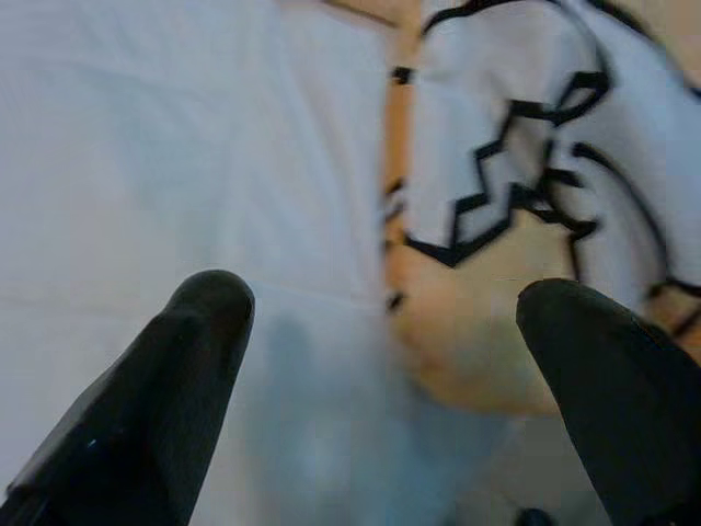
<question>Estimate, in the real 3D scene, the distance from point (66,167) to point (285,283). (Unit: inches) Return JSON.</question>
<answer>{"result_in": 3.8}</answer>
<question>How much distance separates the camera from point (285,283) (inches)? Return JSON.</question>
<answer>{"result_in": 6.3}</answer>
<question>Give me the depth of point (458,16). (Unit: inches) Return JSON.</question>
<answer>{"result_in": 7.3}</answer>
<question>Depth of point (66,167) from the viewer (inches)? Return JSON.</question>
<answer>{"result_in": 6.6}</answer>
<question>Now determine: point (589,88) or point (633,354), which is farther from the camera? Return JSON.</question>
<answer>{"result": "point (589,88)"}</answer>
